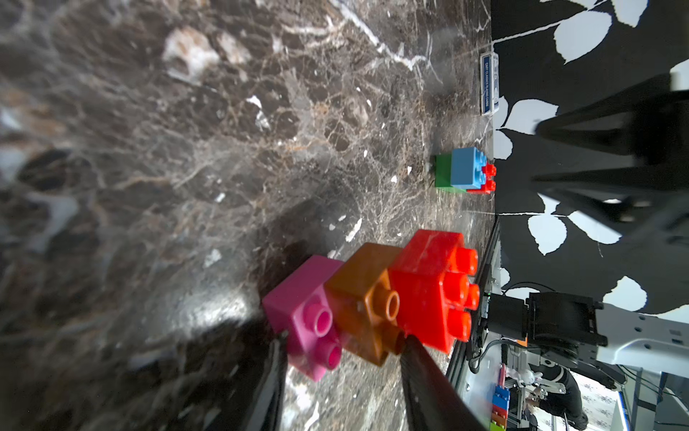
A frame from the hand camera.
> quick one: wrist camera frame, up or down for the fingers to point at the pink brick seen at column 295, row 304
Up
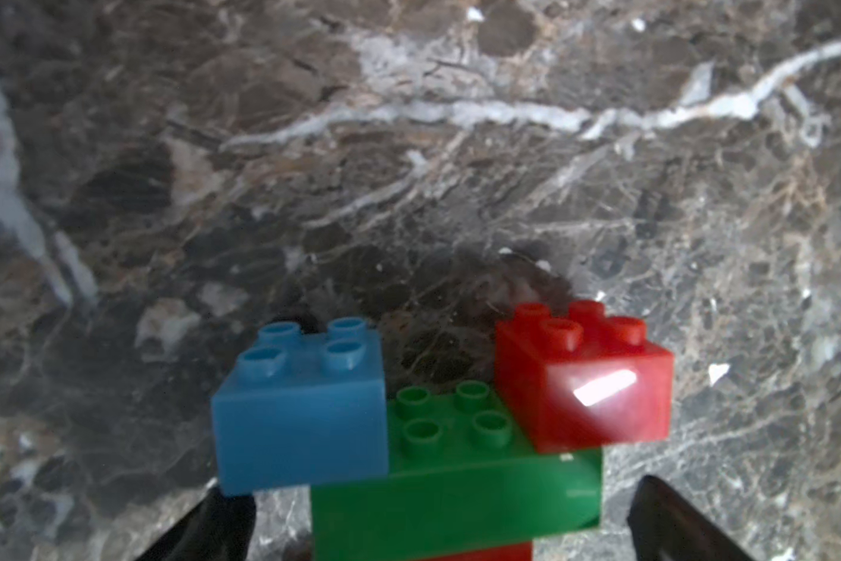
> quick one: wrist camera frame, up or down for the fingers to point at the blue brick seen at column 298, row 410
Up
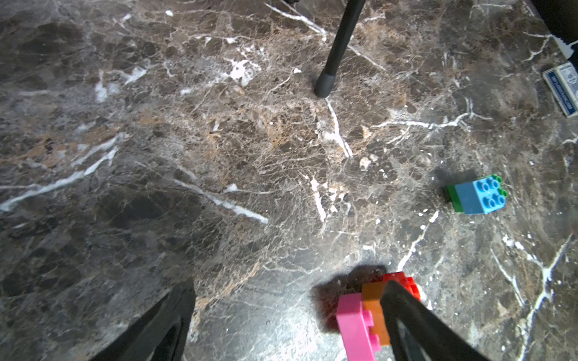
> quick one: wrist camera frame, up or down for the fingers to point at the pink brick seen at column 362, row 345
Down
